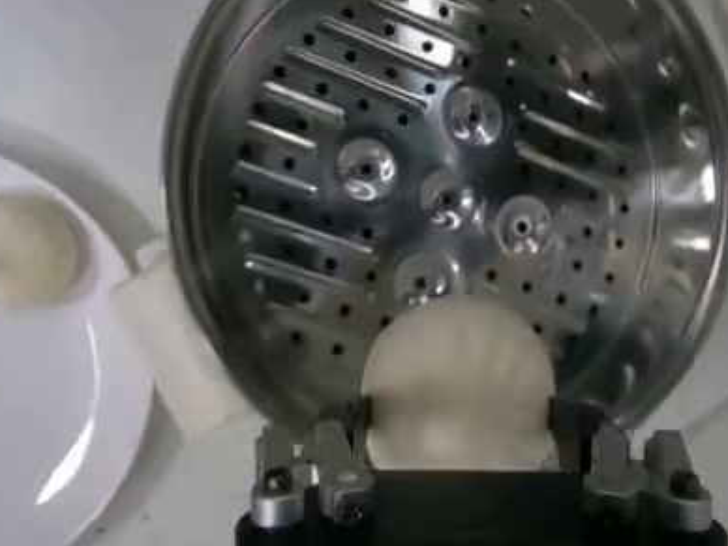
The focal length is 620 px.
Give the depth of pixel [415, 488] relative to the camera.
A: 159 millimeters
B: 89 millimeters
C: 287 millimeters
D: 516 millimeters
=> A
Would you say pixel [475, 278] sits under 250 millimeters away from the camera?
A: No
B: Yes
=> A
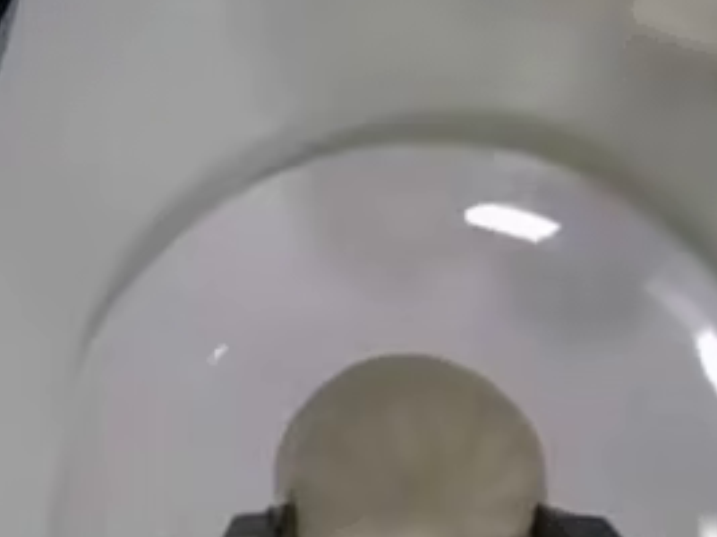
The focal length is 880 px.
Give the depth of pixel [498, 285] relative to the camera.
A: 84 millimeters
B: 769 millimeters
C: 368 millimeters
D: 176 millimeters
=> C
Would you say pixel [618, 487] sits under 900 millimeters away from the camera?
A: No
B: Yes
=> B
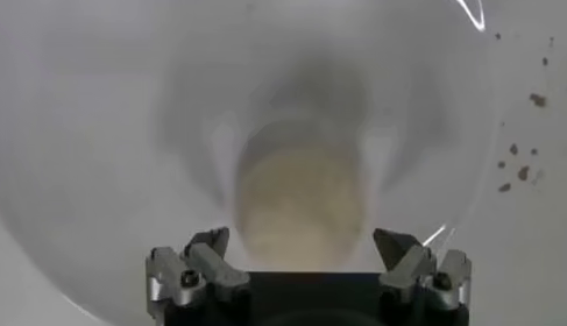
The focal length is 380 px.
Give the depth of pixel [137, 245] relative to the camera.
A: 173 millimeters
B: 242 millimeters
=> B
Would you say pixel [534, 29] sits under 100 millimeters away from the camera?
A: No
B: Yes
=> A
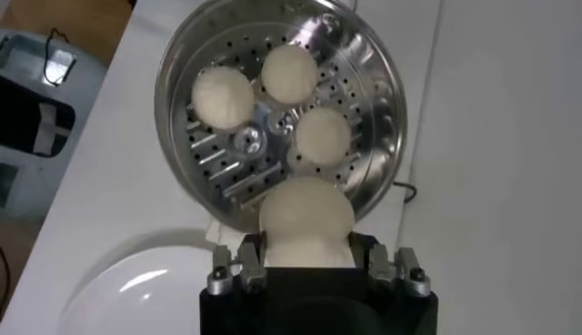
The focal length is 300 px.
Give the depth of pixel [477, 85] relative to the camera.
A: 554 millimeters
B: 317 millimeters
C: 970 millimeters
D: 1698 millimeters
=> A
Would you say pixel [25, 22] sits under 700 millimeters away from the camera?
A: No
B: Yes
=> A
